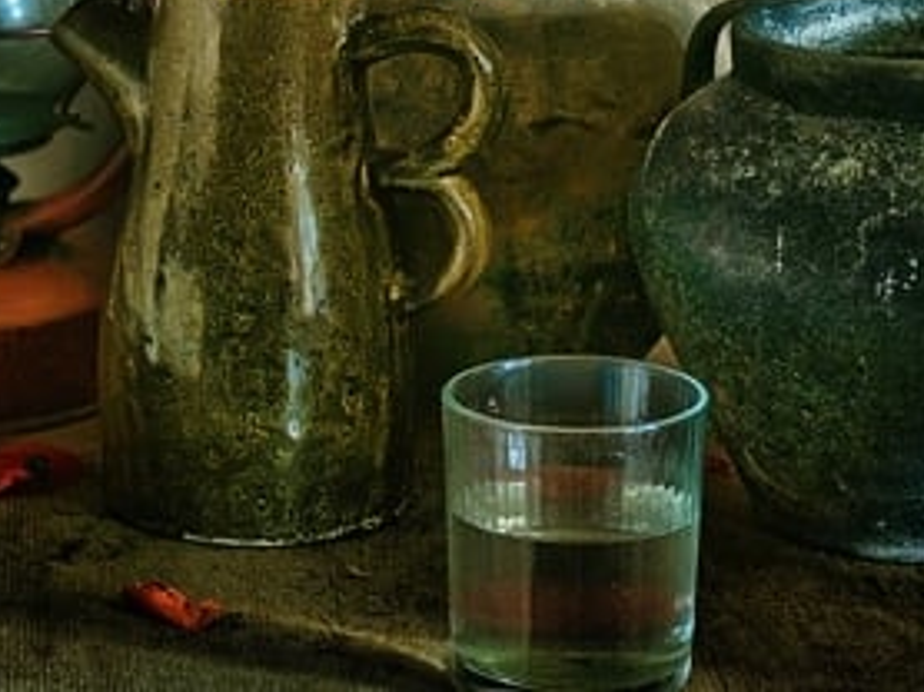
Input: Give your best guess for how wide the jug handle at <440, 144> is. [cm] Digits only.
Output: 4.1
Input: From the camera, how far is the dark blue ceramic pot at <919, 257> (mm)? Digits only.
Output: 1356
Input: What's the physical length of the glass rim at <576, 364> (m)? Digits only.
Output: 0.080
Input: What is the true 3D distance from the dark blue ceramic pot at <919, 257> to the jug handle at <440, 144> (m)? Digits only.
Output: 0.167
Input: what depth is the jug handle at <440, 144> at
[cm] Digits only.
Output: 142.9
